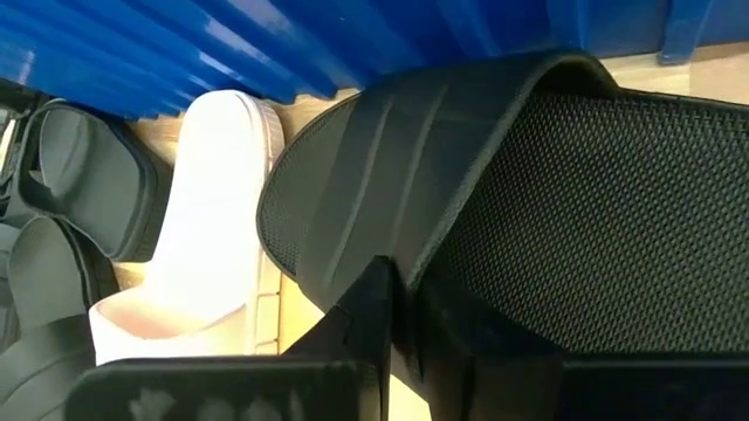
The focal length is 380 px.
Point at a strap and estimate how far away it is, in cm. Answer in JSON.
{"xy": [430, 121], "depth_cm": 11.5}
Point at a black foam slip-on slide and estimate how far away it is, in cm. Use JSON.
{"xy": [100, 188], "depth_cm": 30.5}
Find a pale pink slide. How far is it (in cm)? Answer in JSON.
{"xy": [183, 316], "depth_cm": 20.0}
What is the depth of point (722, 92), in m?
0.13
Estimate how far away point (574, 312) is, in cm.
12.4
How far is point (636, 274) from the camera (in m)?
0.12
